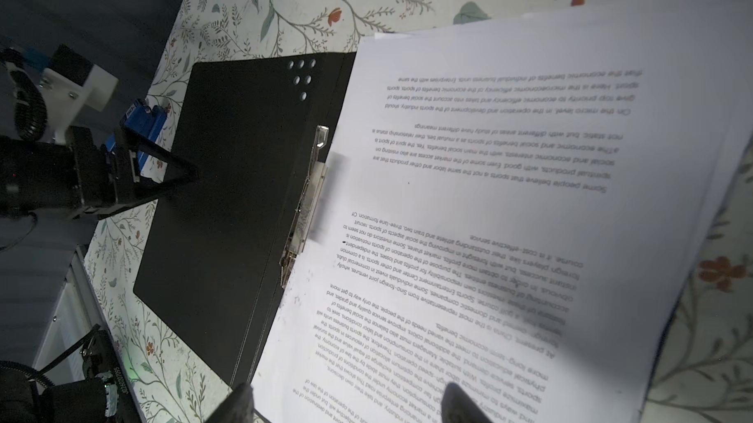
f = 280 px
Q1. how far should the hand go to the side and up or down to be in front of the metal clip mechanism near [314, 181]
Roughly is fine. Answer in a sentence.
A1. In the wrist camera view, aligning the jaws with the metal clip mechanism takes a move of 2 cm to the left and 3 cm up.

Q2. How far is the metal clip mechanism in front of your fingers, counting only the gripper's forward direction? Roughly is fine. Answer in a sentence.
A2. The along-axis distance from the fingertips to the metal clip mechanism works out to 15 cm.

